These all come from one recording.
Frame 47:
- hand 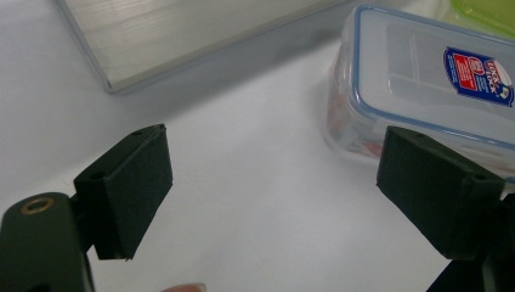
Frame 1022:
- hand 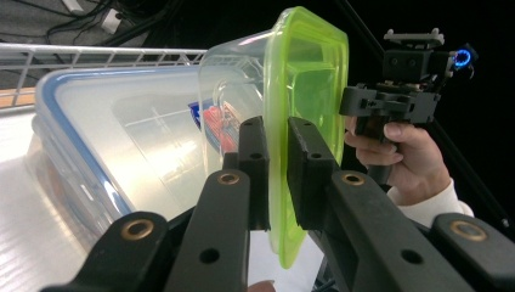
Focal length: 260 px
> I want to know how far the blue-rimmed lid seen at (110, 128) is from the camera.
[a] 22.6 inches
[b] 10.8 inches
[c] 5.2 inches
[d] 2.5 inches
c
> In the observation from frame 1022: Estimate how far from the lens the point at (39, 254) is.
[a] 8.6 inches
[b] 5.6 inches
b
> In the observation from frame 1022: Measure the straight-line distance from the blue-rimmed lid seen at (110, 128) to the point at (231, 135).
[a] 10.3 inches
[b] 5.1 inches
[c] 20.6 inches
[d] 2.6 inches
d
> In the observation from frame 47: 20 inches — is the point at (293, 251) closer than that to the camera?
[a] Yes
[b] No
a
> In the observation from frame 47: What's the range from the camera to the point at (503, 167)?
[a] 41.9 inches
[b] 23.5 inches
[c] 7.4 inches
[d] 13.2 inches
c
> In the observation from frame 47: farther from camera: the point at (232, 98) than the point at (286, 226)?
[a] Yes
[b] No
a
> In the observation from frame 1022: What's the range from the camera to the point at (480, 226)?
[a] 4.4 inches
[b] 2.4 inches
b
